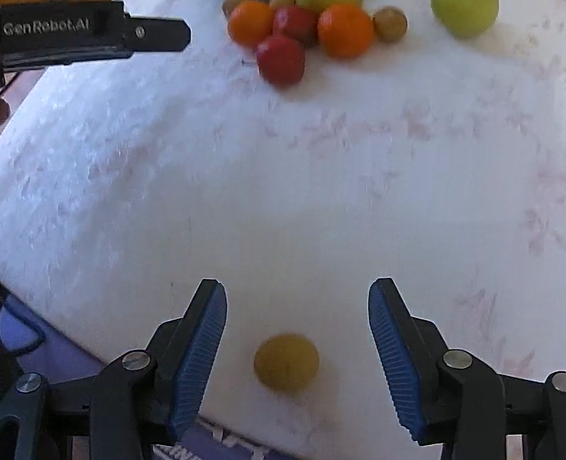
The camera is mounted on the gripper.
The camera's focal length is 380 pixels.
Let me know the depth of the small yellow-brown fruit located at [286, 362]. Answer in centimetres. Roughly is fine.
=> The small yellow-brown fruit located at [286, 362] has a depth from the camera of 15 cm.
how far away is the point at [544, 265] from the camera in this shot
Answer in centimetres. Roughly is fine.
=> The depth of the point at [544, 265] is 14 cm.
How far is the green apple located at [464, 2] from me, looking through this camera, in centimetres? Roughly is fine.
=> From where the picture was taken, the green apple located at [464, 2] is about 18 cm away.
